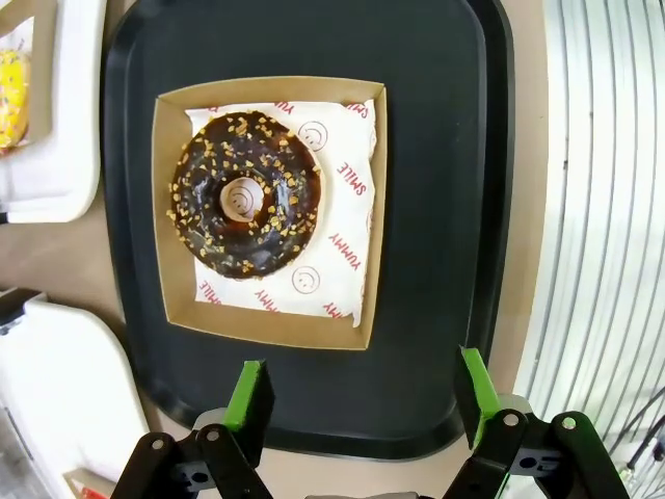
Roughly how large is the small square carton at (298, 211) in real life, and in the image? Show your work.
True span ≈ 14.0 cm
Edge pixels: (152, 206), (384, 215)
Span in the image = √((384 - 152)² + (215 - 206)²) = 232 px
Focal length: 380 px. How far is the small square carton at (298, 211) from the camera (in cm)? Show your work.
Distance from the camera = focal length · true span / span in the image = 380 · 14.0 / 232 = 22.9 cm
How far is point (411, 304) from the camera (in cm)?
23.2
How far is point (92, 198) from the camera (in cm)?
23.2
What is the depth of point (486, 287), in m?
0.219
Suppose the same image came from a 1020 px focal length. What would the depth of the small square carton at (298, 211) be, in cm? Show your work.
Distance from the camera = focal length · true span / span in the image = 1020 · 14.0 / 232 = 61.6 cm
